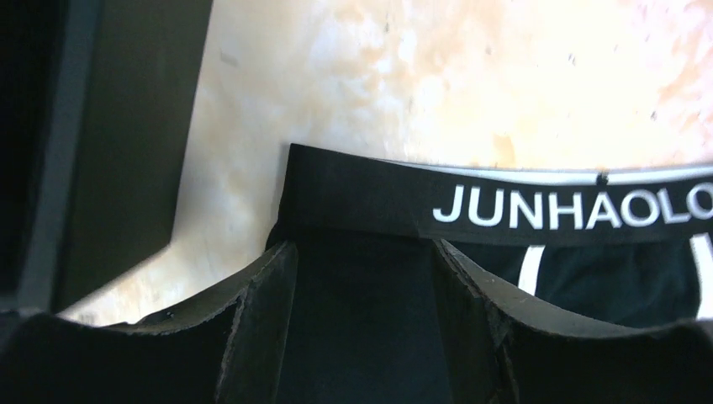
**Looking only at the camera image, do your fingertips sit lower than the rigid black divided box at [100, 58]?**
Yes.

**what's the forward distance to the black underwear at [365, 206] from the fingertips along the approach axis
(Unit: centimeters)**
1.8 centimeters.

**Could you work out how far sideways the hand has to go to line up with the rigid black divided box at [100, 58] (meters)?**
0.052 meters to the left or so.

